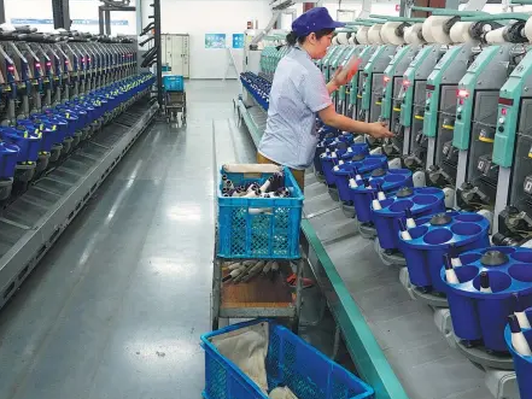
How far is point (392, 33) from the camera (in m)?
4.785
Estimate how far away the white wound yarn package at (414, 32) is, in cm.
431.6
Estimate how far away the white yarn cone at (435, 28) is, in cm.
391.0
